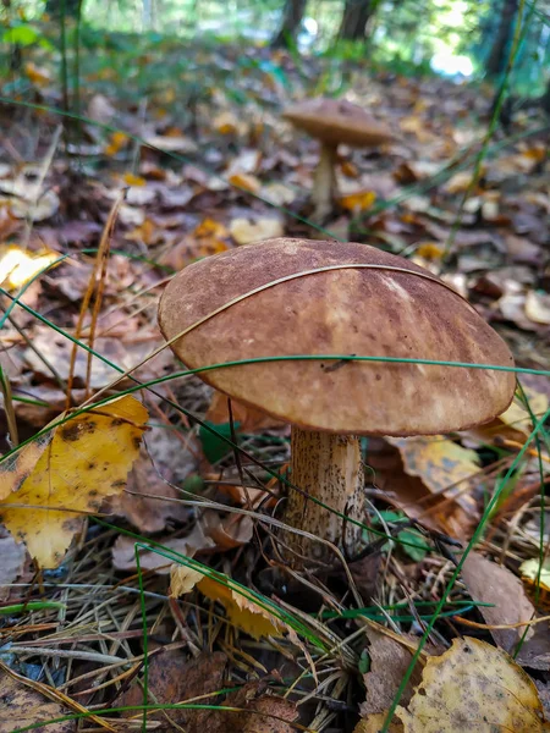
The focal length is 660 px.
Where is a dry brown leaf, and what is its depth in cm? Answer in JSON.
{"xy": [180, 688], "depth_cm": 18.7}
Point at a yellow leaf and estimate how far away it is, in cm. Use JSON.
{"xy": [227, 600], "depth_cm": 19.7}
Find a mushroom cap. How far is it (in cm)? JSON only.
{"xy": [337, 331], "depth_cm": 16.6}
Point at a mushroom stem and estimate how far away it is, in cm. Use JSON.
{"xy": [326, 486], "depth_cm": 21.3}
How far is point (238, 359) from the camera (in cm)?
16.1
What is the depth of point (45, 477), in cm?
18.6
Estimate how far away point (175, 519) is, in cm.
24.0
